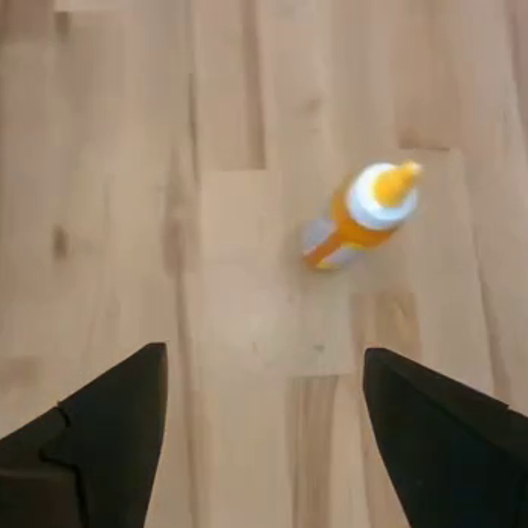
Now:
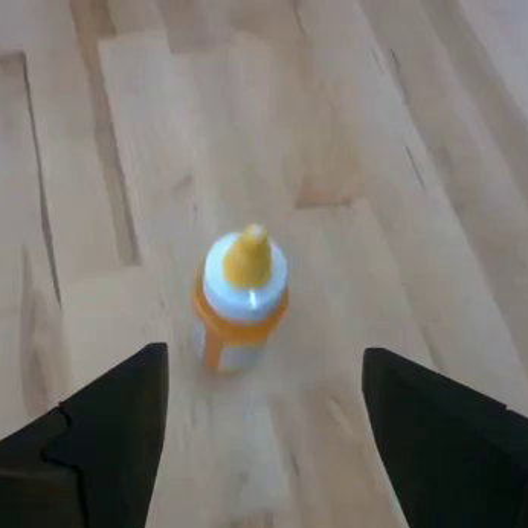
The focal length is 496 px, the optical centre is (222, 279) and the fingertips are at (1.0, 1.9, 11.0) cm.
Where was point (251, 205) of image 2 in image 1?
[362, 136]
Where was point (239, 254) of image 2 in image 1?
[395, 180]
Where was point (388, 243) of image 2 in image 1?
[469, 192]
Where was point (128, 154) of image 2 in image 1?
[268, 70]
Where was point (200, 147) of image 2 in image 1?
[327, 75]
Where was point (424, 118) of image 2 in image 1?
[526, 93]
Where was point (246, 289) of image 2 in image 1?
[384, 205]
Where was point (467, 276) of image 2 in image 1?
[527, 233]
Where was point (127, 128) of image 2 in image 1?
[269, 47]
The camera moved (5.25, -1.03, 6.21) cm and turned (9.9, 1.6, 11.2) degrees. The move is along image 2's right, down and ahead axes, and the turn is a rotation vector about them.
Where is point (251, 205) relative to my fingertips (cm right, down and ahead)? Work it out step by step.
Match in image 1: (362, 136)
Lens distortion: small
Without the rotation = (362, 136) rotated by (-9.9, -1.6, -11.2) degrees = (321, 204)
Shift in x = 321 − 251 = 70 px
Pixels from centre = 321 − 222 = 99 px
Depth = (focal length × move right − pixels from centre × move ahead) / shift = (496 × 5.25 − 99 × 6.21) / 70 = (2604 − 614.79) / 70 = 1989.21 / 70 = 28.4 cm
Right of the camera = (x − centre x) × depth / focal length = (251 − 222) × 28.4 / 496 = 1.7 cm
Down from the camera = (y − centre y) × depth / focal length = (205 − 279) × 28.4 / 496 = -4.2 cm
From the fingertips = (right, down, depth) − fingertips = (1.7, -4.2, 28.4) − (1.0, 1.9, 11.0) = (0.7, -6.1, 17.4) cm
If I closed now, would that point be between the fingertips? no
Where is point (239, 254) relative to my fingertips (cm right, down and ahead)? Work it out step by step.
Match in image 1: (395, 180)
Lens distortion: small
Without the rotation = (395, 180) rotated by (-9.9, -1.6, -11.2) degrees = (362, 238)
Shift in x = 362 − 239 = 123 px
Pixels from centre = 362 − 222 = 140 px
Depth = (focal length × move right − pixels from centre × move ahead) / shift = (496 × 5.25 − 140 × 6.21) / 123 = (2604 − 869.4) / 123 = 1734.6 / 123 = 14.1 cm
Right of the camera = (x − centre x) × depth / focal length = (239 − 222) × 14.1 / 496 = 0.5 cm
Down from the camera = (y − centre y) × depth / focal length = (254 − 279) × 14.1 / 496 = -0.7 cm
From the fingertips = (right, down, depth) − fingertips = (0.5, -0.7, 14.1) − (1.0, 1.9, 11.0) = (-0.5, -2.6, 3.1) cm
If I closed now, would that point be between the fingertips? no
